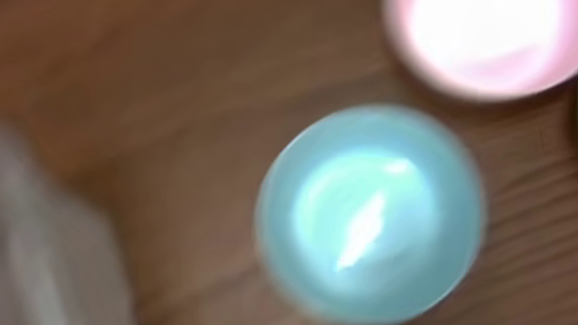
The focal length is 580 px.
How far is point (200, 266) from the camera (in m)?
0.383
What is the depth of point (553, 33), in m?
0.352
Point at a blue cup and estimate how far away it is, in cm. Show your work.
Pixel: (371, 199)
Edges: (257, 216), (484, 216)
Size in the image = 484 - 257 = 227 px
Actual size ~ 13.6 cm
Distance from the camera = focal length * actual size / size in the image = 580 * 13.6 / 227 = 34.7 cm
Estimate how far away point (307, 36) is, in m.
0.382
